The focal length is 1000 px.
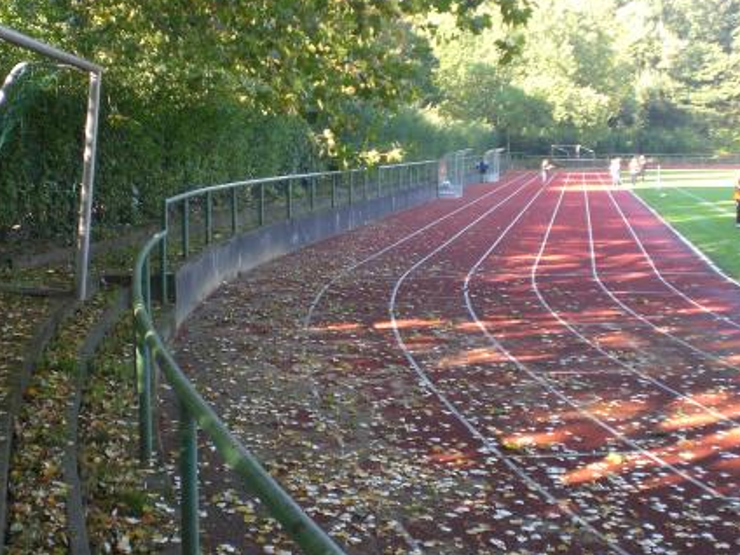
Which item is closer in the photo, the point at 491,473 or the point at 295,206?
the point at 491,473

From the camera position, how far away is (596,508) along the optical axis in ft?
22.1

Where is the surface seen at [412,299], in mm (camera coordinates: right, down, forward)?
(646, 330, 15311)

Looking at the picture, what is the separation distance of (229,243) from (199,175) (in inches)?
131

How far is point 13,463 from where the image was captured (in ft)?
17.7

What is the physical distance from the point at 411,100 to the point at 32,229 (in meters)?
5.26

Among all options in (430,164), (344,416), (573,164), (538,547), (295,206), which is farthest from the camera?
(573,164)

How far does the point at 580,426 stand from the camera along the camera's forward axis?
8652mm

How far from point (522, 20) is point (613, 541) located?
6.17 metres

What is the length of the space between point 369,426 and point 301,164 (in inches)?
725

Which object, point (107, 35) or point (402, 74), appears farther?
point (107, 35)

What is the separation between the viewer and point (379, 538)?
19.6 ft

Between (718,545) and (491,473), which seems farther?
(491,473)

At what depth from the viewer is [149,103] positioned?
16344 mm

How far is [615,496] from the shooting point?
22.9ft

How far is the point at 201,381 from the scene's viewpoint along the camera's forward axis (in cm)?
961

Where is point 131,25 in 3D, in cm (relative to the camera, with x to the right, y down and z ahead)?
(-309, -327, 1281)

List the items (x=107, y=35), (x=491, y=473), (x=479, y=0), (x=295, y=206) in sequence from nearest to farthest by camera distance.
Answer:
(x=491, y=473), (x=479, y=0), (x=107, y=35), (x=295, y=206)

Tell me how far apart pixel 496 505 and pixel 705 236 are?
20850mm

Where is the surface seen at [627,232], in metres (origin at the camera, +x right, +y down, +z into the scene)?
(7.02, -1.22, 27.78)

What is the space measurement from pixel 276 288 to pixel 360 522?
965 cm

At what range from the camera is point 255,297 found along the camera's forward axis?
48.2 ft

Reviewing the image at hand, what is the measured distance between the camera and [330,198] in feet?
83.7
